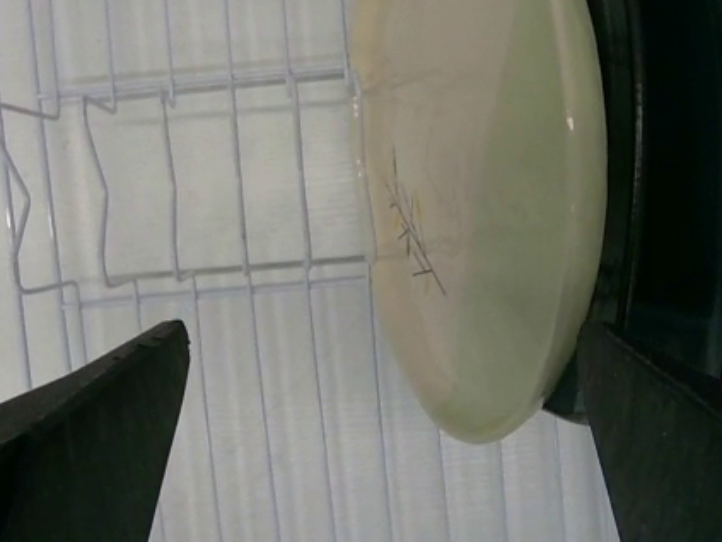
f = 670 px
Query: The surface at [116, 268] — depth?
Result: 375 millimetres
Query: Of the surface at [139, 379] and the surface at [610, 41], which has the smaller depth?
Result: the surface at [139, 379]
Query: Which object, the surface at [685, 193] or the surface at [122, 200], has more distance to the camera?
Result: the surface at [122, 200]
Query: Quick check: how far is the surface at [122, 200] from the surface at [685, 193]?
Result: 297 millimetres
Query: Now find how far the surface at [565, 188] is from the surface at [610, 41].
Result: 39 millimetres
